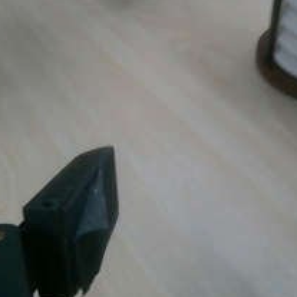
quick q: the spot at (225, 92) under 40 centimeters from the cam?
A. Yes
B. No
A
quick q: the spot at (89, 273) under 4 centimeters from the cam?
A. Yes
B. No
B
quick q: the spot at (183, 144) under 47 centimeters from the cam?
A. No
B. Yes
B
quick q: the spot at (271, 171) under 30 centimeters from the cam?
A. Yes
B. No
A
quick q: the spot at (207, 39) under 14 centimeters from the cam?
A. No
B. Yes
A
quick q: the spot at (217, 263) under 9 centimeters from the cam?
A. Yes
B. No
B
